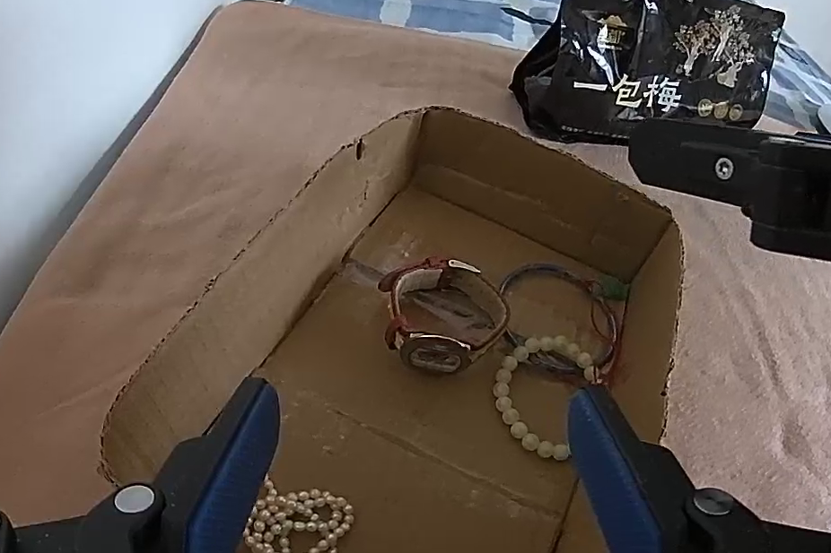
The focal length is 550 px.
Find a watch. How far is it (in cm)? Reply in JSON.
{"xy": [434, 353], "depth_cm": 25.0}
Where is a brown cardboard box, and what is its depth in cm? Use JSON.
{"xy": [479, 547], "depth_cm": 20.1}
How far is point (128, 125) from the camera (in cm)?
37.2
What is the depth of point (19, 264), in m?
0.266
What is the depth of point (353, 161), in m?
0.280
